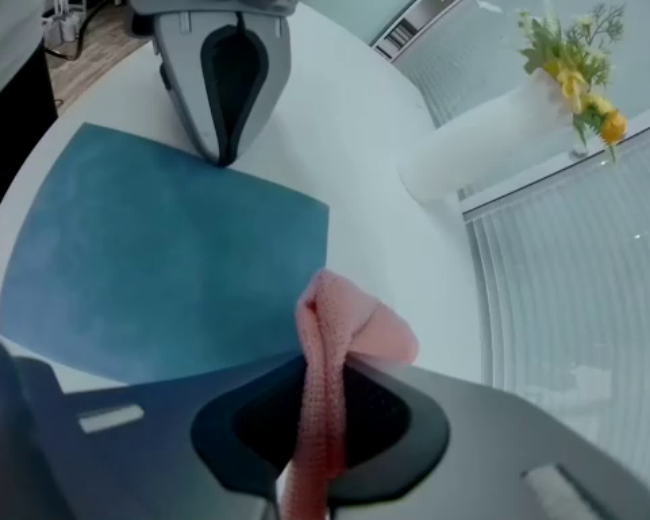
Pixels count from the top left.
Is the spot @ (149, 262) less than 5.7 cm away from where the picture was taken? no
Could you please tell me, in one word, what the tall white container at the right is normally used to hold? Flowers
Could you estimate how far the spot @ (331, 345) is from the camera? [cm] No need to be exact. Leave out the unit. 9
distance from pixel (219, 103) to the spot @ (149, 262)? [cm] No need to be exact. Leave out the unit. 11
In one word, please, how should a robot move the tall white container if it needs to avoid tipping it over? Slowly
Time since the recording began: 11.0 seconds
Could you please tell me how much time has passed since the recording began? 11.0 seconds
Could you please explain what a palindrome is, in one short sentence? A palindrome is a word or phrase that reads the same forwards and backwards.
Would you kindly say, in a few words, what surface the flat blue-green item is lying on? A white tabletop
